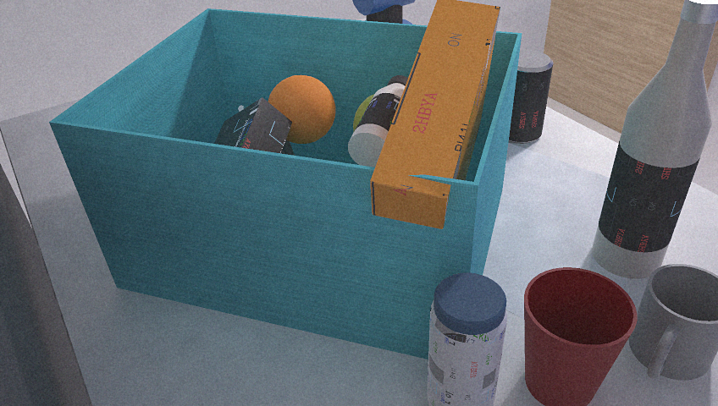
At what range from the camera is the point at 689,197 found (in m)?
0.787

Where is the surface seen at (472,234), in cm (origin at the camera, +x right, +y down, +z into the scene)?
(9.1, 2.6, 49.0)

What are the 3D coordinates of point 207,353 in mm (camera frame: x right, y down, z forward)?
(-154, 154, 621)

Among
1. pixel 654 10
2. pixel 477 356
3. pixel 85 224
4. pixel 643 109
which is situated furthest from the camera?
pixel 654 10

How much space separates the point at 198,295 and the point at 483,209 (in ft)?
1.060

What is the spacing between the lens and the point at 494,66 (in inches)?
28.00

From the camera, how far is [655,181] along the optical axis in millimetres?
597

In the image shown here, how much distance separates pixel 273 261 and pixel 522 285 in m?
0.282

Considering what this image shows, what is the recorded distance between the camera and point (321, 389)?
0.581 metres

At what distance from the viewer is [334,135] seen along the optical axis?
84.5 cm

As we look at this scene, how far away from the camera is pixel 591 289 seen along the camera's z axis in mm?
546

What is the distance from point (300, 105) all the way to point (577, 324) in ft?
1.210

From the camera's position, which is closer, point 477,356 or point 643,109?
point 477,356

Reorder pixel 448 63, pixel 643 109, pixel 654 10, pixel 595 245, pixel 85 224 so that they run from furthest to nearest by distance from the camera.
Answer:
pixel 654 10, pixel 85 224, pixel 595 245, pixel 643 109, pixel 448 63

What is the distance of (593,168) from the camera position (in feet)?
2.778

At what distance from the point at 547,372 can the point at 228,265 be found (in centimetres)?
31.8

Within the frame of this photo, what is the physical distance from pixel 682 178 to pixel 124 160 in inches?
21.17

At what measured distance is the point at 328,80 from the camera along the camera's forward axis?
79.4cm

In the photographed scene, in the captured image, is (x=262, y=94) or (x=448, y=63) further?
(x=262, y=94)

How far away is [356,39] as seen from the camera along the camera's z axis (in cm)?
74.6

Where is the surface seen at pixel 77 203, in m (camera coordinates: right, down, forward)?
(-0.388, 0.001, 0.836)

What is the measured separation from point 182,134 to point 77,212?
0.190 meters
